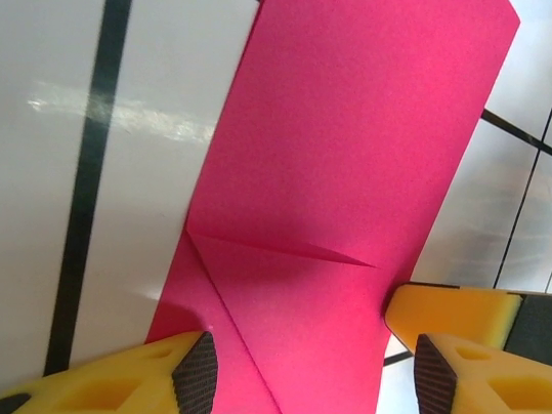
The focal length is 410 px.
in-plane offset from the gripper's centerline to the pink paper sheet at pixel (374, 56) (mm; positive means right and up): (15, 60)
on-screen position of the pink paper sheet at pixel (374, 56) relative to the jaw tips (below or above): above
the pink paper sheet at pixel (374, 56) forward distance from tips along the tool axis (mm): 43
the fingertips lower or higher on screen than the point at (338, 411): higher
